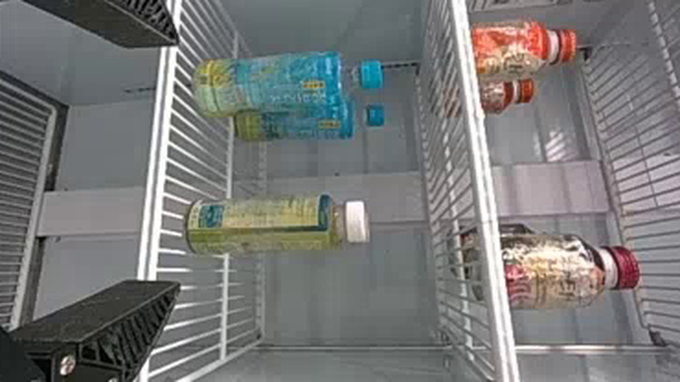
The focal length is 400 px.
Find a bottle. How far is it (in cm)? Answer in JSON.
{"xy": [289, 223], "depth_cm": 39.8}
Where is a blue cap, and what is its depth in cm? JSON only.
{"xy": [370, 68], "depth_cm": 43.4}
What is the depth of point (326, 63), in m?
0.43
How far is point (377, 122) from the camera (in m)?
0.56
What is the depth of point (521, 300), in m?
0.35
